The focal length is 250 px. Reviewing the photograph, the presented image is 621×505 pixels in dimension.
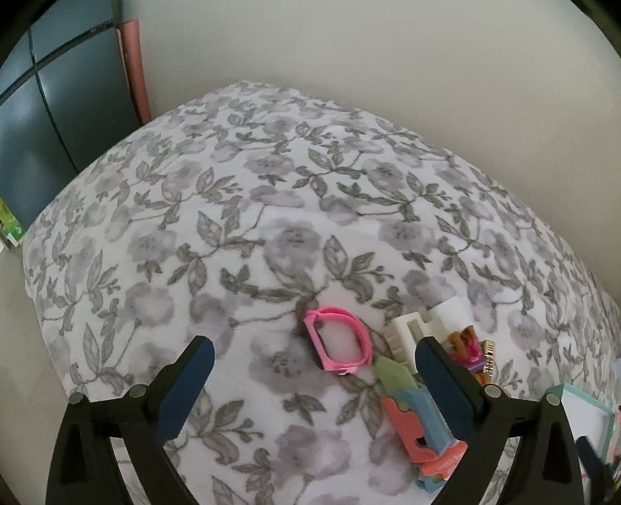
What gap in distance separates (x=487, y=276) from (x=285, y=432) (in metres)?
0.285

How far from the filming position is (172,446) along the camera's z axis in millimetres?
141

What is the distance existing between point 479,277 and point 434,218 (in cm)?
9.9

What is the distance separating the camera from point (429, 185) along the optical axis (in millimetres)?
345

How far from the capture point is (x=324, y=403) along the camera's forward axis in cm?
17.8

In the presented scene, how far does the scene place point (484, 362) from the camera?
155 mm

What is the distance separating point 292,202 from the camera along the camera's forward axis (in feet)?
0.983

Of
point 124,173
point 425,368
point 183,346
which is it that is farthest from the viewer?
point 124,173

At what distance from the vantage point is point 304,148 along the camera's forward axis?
1.217ft

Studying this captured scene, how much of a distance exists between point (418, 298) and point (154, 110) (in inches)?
59.79

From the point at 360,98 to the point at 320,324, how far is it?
0.502 m

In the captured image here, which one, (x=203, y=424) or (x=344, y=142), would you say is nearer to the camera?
(x=203, y=424)

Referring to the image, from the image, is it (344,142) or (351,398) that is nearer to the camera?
(351,398)

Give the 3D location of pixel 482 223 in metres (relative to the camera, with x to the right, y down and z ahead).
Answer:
(0.258, -0.047, 0.310)

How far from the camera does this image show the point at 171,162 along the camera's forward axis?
34.4cm

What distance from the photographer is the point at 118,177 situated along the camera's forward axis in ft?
1.068

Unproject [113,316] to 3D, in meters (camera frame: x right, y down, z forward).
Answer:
(-0.212, 0.064, 0.200)

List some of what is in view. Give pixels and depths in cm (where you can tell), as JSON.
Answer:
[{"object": "pink wristband", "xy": [339, 343], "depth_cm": 20.9}, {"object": "small doll", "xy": [469, 347], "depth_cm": 16.1}, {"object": "white block", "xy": [412, 327], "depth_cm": 20.2}, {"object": "floral bedspread", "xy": [274, 201], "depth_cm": 29.9}, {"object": "dark cabinet", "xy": [55, 109]}]
